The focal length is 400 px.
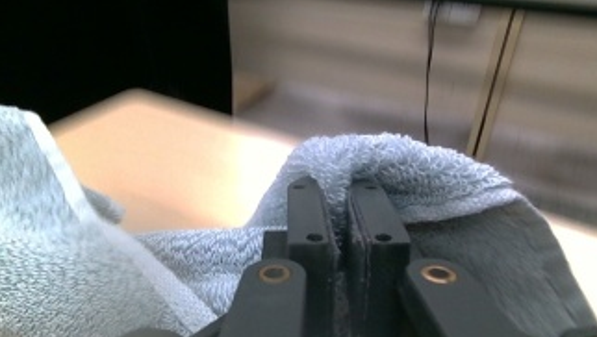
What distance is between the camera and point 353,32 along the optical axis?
5.057 feet

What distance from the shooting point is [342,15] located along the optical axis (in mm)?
1530

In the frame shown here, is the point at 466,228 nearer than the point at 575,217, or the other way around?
the point at 466,228

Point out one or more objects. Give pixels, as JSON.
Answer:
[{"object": "towel", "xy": [405, 173]}]

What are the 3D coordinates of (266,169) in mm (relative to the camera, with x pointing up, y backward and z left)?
(-2, -523, 42)

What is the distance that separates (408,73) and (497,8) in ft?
1.22

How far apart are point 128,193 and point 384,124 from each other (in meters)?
1.46

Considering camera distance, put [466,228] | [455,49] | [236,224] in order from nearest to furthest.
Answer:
1. [466,228]
2. [236,224]
3. [455,49]

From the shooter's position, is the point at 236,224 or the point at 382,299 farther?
the point at 236,224

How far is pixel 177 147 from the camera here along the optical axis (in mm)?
578

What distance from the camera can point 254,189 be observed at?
489 millimetres

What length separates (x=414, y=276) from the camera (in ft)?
0.23

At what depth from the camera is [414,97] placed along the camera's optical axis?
1548 millimetres

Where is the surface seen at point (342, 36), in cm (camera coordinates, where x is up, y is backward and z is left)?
(51.0, -157.3, -16.8)

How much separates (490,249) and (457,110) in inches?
57.30

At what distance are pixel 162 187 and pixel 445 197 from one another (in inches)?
17.15

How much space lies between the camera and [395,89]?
1.57 metres

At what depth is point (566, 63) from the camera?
1231mm
